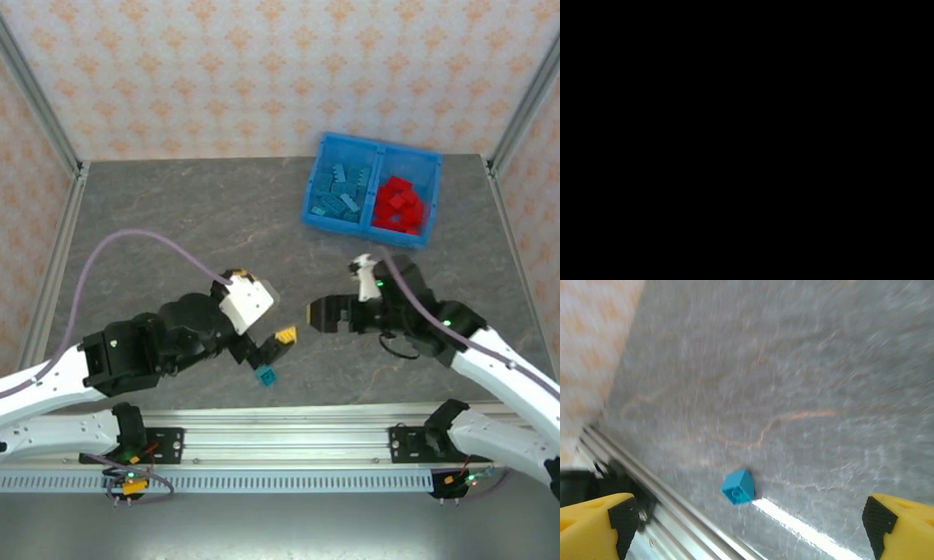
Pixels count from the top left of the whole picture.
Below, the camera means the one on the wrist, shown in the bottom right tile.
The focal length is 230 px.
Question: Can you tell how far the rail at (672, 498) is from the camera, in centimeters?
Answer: Approx. 38.9 cm.

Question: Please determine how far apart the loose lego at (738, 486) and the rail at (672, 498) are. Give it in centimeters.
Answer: Approx. 16.4 cm.

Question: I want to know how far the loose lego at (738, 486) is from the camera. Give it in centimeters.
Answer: Approx. 28.8 cm.

